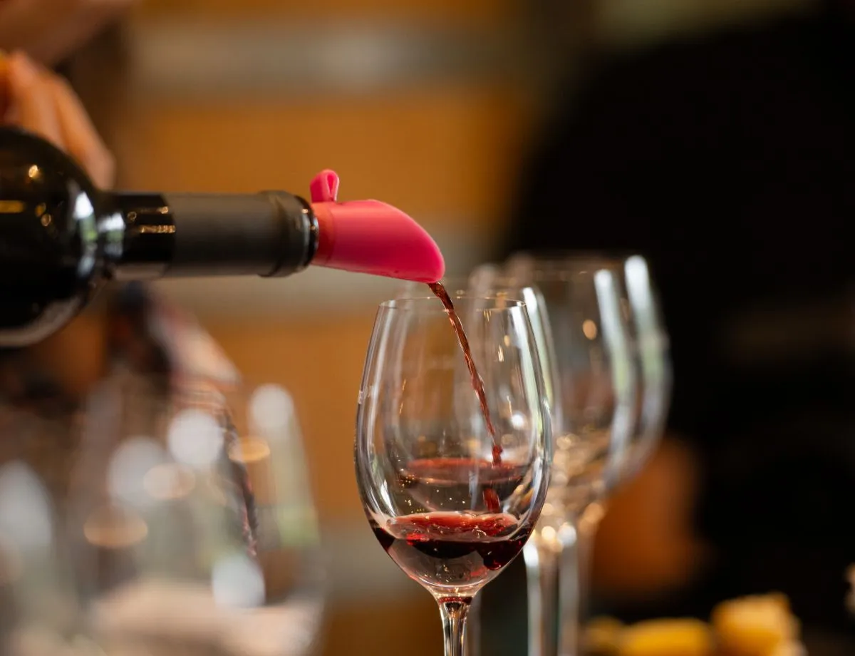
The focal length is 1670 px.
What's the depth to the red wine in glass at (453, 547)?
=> 57.6 centimetres
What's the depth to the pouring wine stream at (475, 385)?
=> 58.6 centimetres
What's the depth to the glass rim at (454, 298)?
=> 58.9 centimetres
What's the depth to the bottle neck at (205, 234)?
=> 52.8 centimetres
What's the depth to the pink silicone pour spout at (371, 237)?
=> 54.5 centimetres
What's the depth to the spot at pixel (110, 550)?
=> 79.9 centimetres
